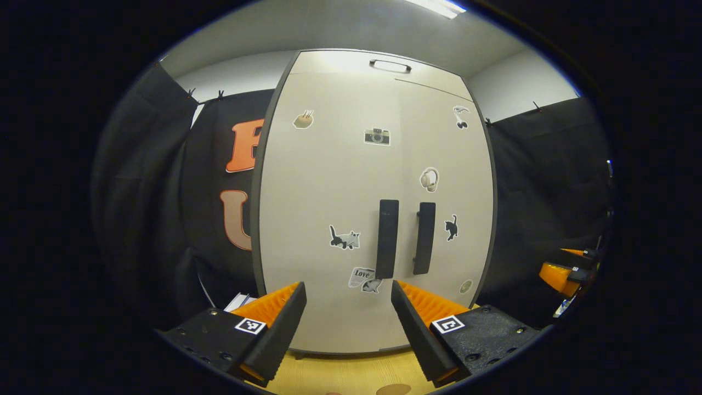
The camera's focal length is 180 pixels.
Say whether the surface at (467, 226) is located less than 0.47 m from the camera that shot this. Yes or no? yes
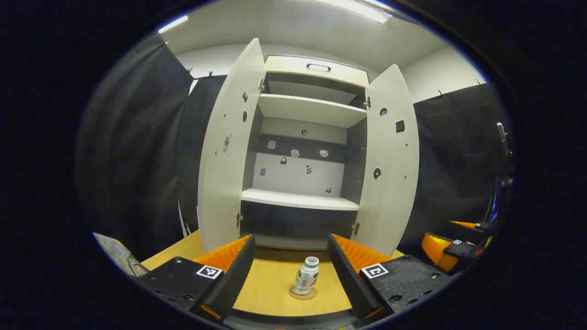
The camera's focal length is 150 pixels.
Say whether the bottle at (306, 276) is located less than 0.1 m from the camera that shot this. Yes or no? no
